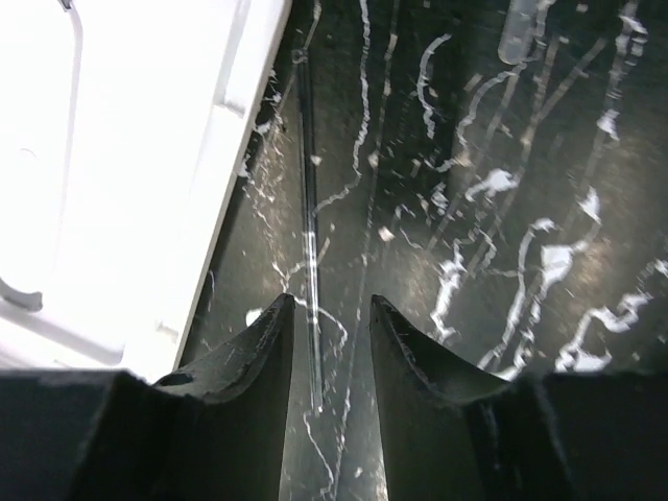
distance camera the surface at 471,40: The camera's distance to the surface at 471,40 comes out to 16.2 centimetres.
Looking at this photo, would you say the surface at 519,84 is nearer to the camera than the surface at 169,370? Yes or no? Yes.
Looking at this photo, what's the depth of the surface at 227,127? The surface at 227,127 is at a depth of 18.1 centimetres.
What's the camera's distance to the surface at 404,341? As far as I can tell, the surface at 404,341 is 9.8 centimetres from the camera.
